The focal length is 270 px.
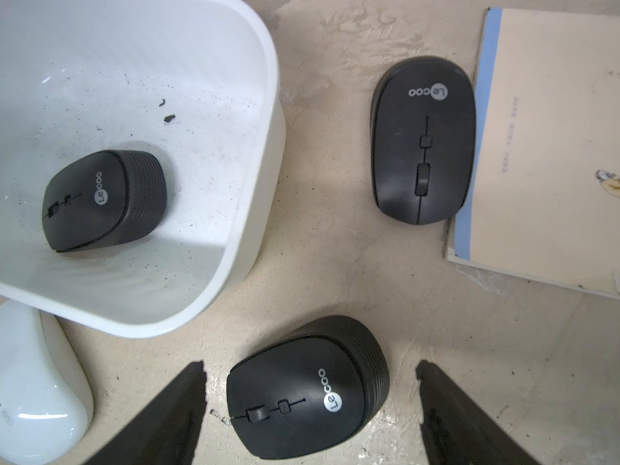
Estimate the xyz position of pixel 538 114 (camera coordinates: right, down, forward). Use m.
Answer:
(0.143, -0.069, 0.164)

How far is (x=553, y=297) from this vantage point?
157 millimetres

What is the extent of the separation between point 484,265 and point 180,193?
21.0 cm

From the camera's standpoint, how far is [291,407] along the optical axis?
0.477 ft

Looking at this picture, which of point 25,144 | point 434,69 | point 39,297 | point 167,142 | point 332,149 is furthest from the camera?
point 25,144

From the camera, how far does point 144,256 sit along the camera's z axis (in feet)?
0.658

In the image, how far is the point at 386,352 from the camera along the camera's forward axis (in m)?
0.168

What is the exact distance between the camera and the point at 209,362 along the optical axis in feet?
0.605

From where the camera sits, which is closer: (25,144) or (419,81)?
(419,81)

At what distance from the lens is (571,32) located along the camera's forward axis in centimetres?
16.7

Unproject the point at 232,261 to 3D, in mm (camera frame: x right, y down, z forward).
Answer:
(-35, 12, 121)

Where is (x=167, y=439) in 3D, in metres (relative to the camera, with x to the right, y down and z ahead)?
(-0.040, 0.054, 0.075)

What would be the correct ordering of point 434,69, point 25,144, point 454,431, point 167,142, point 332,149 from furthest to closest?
1. point 25,144
2. point 167,142
3. point 332,149
4. point 434,69
5. point 454,431

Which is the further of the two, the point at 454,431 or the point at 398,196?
the point at 398,196

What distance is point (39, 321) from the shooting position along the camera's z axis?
190 mm

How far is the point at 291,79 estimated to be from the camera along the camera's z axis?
0.197 m

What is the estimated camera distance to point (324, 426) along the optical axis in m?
0.142

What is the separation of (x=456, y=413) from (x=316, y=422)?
0.093 metres

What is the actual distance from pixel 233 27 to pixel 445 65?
0.395ft

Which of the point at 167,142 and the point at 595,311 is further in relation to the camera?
the point at 167,142

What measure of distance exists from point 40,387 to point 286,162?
21.1cm

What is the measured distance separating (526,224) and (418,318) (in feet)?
0.273

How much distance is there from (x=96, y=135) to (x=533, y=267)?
12.94 inches
